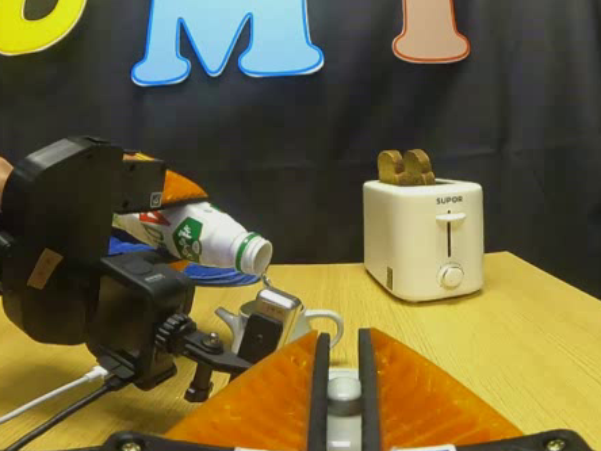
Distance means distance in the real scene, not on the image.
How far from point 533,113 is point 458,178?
192mm

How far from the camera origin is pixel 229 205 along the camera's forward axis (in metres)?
0.749

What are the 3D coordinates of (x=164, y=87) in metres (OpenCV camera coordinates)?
(-0.249, -0.270, 0.707)

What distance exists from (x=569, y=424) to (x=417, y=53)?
2.224 feet

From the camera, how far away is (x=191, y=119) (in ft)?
2.353

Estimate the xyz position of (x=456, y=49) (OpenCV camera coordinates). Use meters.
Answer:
(0.280, -0.349, 0.671)

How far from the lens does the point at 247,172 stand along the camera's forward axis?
0.734m

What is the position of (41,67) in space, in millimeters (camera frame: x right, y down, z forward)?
(-537, -331, 704)

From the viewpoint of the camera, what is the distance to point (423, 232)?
489mm

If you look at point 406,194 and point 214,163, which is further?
point 214,163

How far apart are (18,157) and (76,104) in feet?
0.609

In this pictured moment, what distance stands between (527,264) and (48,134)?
2.942ft

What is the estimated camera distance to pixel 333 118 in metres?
0.705

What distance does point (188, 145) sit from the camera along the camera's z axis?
727 millimetres

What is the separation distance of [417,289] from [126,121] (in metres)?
0.589

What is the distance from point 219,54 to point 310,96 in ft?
0.606

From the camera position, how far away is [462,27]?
0.663m

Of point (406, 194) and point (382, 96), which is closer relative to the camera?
point (406, 194)

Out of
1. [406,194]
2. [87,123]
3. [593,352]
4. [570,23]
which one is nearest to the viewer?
[593,352]

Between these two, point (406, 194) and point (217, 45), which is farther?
point (217, 45)

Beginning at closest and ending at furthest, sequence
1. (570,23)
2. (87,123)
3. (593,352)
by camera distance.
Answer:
(593,352) < (570,23) < (87,123)

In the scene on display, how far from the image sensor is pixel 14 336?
39.4 cm

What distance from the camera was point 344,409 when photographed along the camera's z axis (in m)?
0.105
